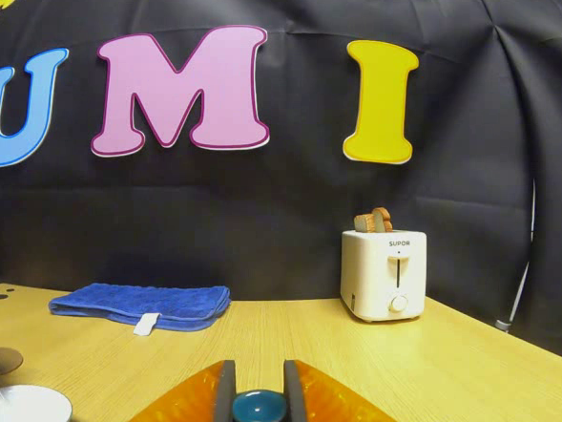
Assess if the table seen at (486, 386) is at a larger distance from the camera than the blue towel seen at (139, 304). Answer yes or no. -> No
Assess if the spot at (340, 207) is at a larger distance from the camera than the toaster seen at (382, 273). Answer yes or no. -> Yes
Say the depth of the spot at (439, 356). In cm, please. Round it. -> 32 centimeters
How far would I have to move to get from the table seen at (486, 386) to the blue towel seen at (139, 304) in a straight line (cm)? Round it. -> 59 centimeters
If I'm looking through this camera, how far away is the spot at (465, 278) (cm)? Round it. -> 59 centimeters
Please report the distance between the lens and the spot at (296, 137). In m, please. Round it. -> 0.61 meters
